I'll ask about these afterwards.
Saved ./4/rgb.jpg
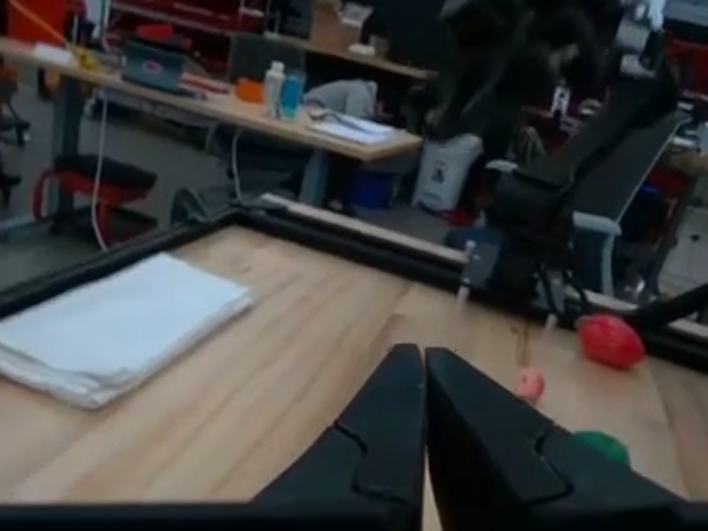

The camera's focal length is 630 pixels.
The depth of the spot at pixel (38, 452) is 0.37 m.
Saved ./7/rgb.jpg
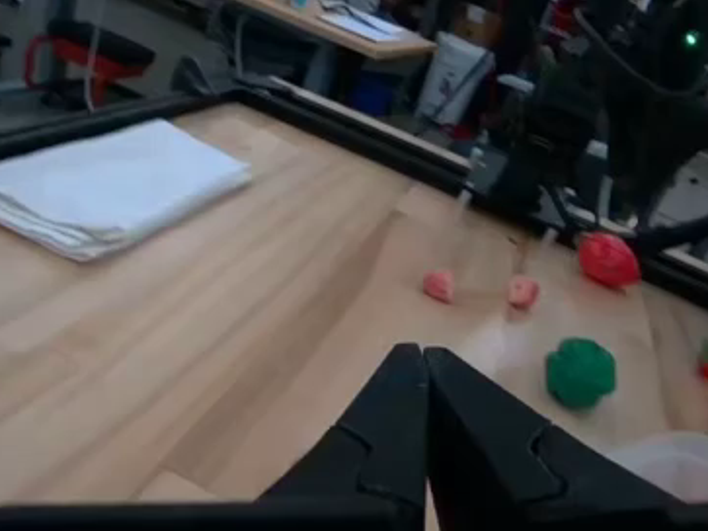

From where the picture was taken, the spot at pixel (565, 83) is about 0.67 m away.
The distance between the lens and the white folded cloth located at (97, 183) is 0.48 m.
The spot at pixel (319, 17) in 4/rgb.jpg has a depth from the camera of 4.43 m.
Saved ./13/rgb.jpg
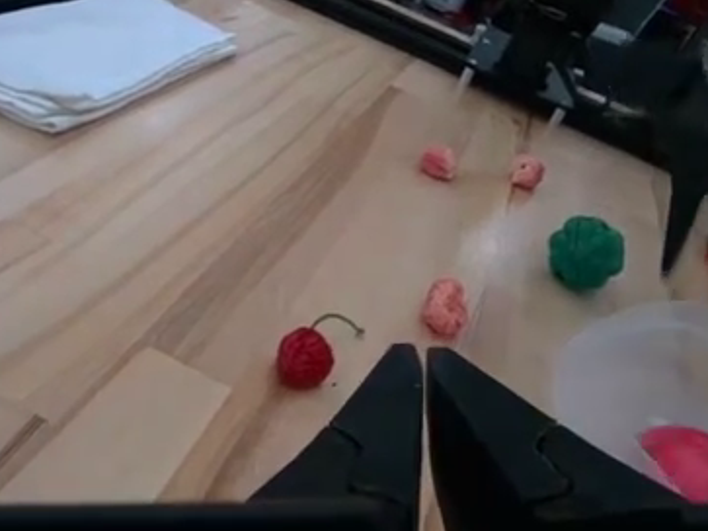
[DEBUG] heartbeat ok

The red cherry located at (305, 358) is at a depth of 0.28 m.
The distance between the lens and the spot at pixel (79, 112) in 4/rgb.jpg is 3.15 m.
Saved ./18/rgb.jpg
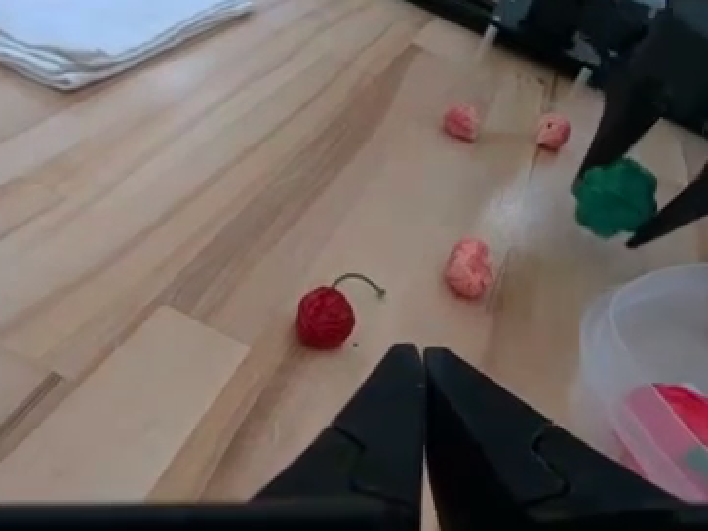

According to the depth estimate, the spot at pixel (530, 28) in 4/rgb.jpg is 0.53 m from the camera.
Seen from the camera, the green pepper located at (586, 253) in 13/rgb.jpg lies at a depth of 0.41 m.
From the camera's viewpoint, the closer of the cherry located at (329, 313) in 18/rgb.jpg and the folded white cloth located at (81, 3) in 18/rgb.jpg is the cherry.
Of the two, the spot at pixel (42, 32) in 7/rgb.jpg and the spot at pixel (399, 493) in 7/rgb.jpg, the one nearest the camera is the spot at pixel (399, 493) in 7/rgb.jpg.
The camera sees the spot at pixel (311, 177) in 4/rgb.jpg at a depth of 2.70 m.
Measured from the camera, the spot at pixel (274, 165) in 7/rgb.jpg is 0.67 m away.
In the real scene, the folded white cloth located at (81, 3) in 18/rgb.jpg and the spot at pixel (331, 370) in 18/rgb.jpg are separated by 0.32 m, point to point.
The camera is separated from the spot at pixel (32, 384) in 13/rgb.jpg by 0.24 m.
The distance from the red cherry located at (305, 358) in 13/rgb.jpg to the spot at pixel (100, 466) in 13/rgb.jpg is 0.09 m.
